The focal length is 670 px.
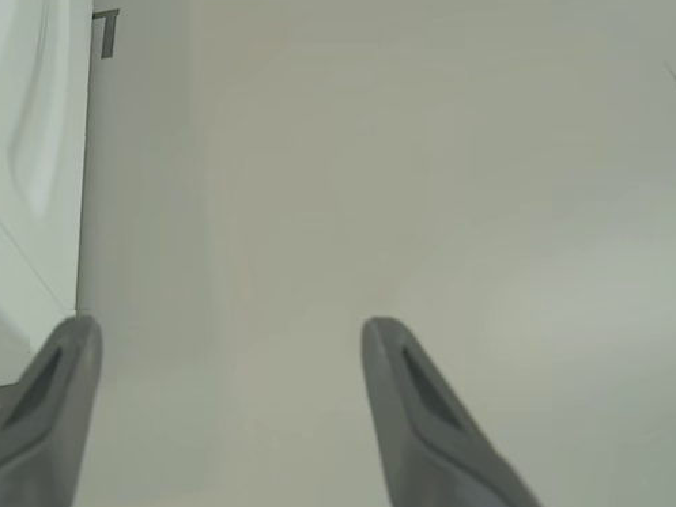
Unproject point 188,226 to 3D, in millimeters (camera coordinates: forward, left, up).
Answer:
(482, 111, 21)

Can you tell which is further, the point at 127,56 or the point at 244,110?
the point at 127,56

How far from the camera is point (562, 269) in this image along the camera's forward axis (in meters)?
0.43

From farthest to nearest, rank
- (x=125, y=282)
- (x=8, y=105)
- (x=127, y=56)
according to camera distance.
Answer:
1. (x=127, y=56)
2. (x=125, y=282)
3. (x=8, y=105)

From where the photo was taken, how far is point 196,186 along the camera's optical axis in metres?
0.51

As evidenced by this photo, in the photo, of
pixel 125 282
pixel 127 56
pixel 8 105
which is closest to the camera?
pixel 8 105

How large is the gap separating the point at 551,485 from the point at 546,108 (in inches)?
11.27

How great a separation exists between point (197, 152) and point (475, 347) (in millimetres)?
267

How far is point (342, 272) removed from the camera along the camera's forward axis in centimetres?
44.4

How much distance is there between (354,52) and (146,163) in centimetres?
19.9

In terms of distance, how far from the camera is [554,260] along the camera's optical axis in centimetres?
44.0

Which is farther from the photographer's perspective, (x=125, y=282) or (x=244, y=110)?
(x=244, y=110)

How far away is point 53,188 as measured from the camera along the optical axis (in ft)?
1.39

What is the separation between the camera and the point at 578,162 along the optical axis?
0.49 metres

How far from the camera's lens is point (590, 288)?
16.73 inches

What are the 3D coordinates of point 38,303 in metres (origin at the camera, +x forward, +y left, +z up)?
(0.358, 0.172, -0.027)

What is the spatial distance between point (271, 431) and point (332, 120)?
266mm

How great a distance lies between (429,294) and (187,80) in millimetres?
307

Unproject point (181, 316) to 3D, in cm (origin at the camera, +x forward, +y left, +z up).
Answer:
(42.9, 10.4, -4.0)

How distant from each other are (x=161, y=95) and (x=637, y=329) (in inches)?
16.09

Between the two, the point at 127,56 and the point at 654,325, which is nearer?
the point at 654,325

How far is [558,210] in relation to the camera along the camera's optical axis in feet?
1.53

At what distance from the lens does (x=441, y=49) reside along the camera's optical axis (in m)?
0.58
